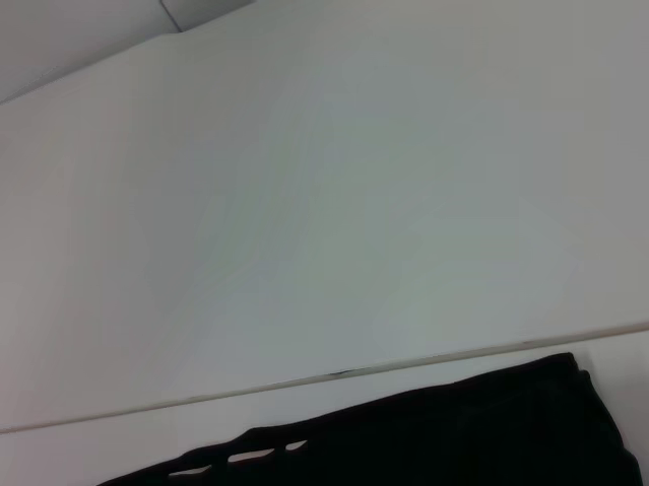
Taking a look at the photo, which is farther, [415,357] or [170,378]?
[170,378]

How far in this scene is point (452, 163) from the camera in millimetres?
461

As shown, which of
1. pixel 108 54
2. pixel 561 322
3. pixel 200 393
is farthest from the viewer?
pixel 108 54

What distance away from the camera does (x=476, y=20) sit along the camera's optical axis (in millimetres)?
567

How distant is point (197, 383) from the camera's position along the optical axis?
0.436m

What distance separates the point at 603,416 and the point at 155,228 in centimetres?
42.0

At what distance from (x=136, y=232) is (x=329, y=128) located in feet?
0.689

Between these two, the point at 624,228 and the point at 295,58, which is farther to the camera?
the point at 295,58

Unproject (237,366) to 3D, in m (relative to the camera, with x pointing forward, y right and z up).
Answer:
(0.429, -0.061, -0.086)

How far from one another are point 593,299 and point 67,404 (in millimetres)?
387

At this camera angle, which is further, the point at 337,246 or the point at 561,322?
the point at 337,246

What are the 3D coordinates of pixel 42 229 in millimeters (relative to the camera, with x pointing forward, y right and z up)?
(680, -308, 14)

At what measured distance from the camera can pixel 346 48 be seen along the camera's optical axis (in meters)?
0.639

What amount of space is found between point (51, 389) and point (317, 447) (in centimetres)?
25.9

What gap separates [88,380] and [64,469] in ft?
0.231

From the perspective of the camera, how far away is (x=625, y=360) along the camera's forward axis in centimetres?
31.6

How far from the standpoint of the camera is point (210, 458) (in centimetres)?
39.1

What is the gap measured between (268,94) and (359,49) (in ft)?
0.344

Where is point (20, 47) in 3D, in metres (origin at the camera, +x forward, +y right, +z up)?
(0.922, -0.448, 0.290)

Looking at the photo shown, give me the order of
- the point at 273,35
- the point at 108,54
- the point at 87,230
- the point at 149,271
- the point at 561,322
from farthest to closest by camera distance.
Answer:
the point at 108,54 → the point at 273,35 → the point at 87,230 → the point at 149,271 → the point at 561,322

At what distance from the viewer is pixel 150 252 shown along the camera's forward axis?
1.848 feet

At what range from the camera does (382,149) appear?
50.8cm

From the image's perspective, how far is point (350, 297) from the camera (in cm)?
42.2
